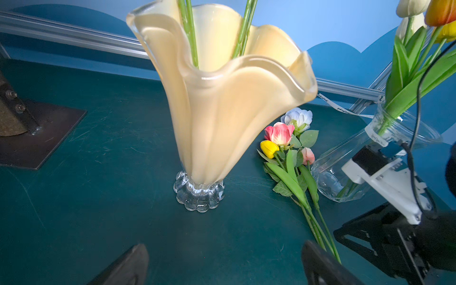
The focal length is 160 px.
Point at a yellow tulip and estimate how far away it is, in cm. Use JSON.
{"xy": [269, 147], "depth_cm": 34.6}
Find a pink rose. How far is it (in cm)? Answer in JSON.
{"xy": [279, 133], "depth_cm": 36.5}
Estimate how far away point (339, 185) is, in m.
0.320
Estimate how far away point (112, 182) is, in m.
0.249
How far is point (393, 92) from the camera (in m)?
0.236
